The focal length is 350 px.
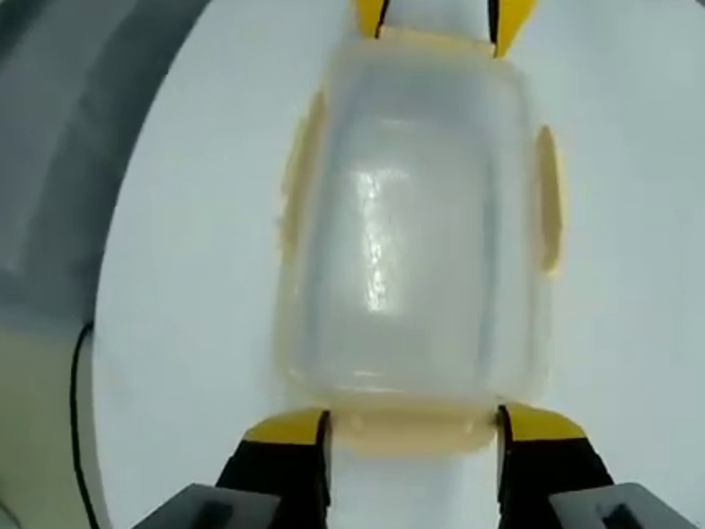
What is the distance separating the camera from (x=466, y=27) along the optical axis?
238 millimetres

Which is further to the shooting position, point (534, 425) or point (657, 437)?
point (657, 437)

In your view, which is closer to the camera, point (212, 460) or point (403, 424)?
point (403, 424)

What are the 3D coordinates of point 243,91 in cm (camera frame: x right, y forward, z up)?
(-8.6, 23.0, 12.5)

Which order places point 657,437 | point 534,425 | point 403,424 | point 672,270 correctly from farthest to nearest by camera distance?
point 672,270 > point 657,437 > point 403,424 > point 534,425

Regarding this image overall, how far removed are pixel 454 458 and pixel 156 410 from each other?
18.8 centimetres

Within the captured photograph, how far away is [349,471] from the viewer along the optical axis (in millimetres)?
179

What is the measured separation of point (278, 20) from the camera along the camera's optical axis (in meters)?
0.24

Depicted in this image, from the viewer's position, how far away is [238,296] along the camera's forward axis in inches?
7.90

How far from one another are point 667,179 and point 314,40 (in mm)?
330

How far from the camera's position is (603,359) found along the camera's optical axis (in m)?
0.18

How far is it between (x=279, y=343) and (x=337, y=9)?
0.27 metres

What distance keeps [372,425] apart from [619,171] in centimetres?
26.0

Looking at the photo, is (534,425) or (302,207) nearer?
(534,425)

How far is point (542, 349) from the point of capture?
0.617ft

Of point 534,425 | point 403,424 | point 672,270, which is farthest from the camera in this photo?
point 672,270

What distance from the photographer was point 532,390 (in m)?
0.18

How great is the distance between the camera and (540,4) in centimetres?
24.8

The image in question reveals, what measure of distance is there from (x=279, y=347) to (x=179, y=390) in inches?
2.96

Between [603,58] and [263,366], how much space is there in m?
0.40

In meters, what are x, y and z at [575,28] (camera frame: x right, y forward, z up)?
(0.218, 0.242, 0.242)

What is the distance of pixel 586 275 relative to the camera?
7.71 inches

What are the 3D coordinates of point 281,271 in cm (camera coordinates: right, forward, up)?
(-4.2, 20.3, -0.5)
